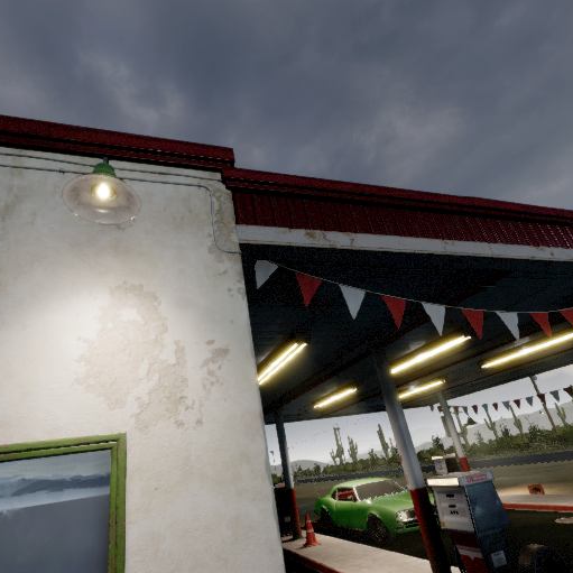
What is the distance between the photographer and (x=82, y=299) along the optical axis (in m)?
2.38

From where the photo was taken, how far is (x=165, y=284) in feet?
8.74

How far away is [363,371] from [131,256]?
8.63 meters

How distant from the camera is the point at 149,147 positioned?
10.3 ft

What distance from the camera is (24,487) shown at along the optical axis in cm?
183

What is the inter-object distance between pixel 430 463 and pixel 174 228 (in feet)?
168

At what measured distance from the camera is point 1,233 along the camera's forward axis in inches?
94.6

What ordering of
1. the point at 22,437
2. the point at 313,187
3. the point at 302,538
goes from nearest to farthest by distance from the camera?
the point at 22,437 → the point at 313,187 → the point at 302,538

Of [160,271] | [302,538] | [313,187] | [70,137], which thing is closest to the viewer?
[160,271]

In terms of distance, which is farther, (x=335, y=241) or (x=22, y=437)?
(x=335, y=241)

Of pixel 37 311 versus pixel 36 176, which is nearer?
pixel 37 311

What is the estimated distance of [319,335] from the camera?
668 cm

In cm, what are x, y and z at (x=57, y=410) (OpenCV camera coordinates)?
(-137, 74, 201)

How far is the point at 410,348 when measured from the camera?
8.64 m

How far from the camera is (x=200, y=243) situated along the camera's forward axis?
2952 millimetres

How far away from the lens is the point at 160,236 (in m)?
2.85

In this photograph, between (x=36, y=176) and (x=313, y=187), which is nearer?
(x=36, y=176)

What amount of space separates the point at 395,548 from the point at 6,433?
32.6 feet

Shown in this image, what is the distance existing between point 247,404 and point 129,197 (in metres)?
1.60

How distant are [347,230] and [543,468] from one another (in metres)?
22.7

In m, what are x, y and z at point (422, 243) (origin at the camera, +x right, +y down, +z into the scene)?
(1.42, -0.44, 3.94)

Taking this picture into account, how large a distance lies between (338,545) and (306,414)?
24.4 ft

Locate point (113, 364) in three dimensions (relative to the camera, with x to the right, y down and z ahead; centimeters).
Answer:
(-113, 52, 225)
